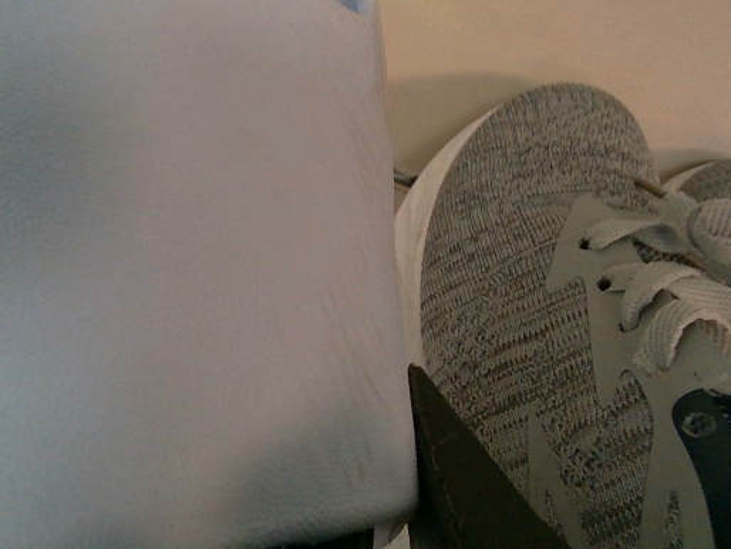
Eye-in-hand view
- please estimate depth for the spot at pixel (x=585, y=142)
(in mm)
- Estimated at 184 millimetres.
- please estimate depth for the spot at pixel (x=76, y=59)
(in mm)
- Estimated at 63 millimetres.
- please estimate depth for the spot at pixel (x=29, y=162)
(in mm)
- Estimated at 60 millimetres.
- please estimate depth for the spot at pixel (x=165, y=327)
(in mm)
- Estimated at 61 millimetres.
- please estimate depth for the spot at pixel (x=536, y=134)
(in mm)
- Estimated at 188 millimetres.
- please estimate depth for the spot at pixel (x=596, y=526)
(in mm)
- Estimated at 109 millimetres.
